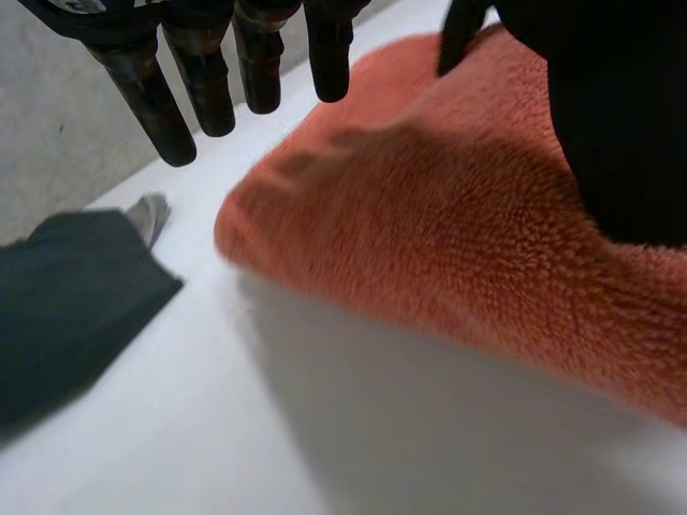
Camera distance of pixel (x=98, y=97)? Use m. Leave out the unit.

0.575

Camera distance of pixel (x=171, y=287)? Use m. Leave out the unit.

0.265

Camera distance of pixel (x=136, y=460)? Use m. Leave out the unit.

0.176

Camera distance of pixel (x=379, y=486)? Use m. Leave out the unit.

0.130

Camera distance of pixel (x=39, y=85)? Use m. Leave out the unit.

0.540

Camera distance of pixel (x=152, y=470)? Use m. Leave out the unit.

0.169

